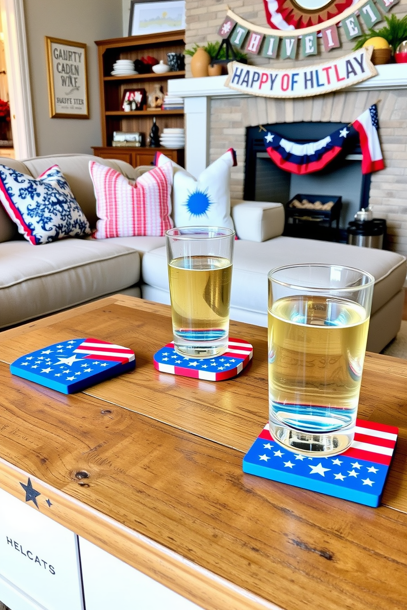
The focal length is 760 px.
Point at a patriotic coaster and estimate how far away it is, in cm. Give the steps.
Pixel: (330, 470)
Edge pixels: (243, 465), (389, 464)
Size in pixels = sqrt((389 - 243)**2 + (465 - 464)**2) = 146 px
Real size ~ 11.5 cm
Distance from the camera = focal length * real size / size in pixels = 760 * 11.5 / 146 = 59.9 cm
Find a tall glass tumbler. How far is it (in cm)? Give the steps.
Pixel: (316, 353)
Edge pixels: (310, 454), (321, 264)
Size in pixels = sqrt((321 - 310)**2 + (454 - 264)**2) = 190 px
Real size ~ 14.9 cm
Distance from the camera = focal length * real size / size in pixels = 760 * 14.9 / 190 = 59.6 cm
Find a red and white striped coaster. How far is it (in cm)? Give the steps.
Pixel: (205, 365)
Edge pixels: (154, 365), (251, 358)
Size in pixels = sqrt((251 - 154)**2 + (365 - 358)**2) = 97 px
Real size ~ 9.1 cm
Distance from the camera = focal length * real size / size in pixels = 760 * 9.1 / 97 = 71.3 cm
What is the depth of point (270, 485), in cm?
59.0
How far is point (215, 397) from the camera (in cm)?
67.8
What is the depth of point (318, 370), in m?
0.582
